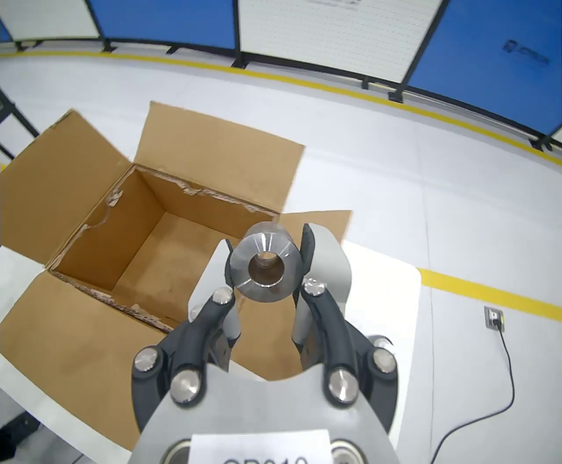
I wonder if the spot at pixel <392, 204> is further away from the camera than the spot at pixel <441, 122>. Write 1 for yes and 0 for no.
0
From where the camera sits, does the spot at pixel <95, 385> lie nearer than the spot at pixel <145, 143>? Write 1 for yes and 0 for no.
1
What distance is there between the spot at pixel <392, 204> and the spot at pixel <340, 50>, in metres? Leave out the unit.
1.45
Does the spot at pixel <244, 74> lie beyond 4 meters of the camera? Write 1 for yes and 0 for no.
0
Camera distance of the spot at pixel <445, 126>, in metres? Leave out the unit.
1.82
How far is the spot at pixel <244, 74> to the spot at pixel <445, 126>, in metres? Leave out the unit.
1.91
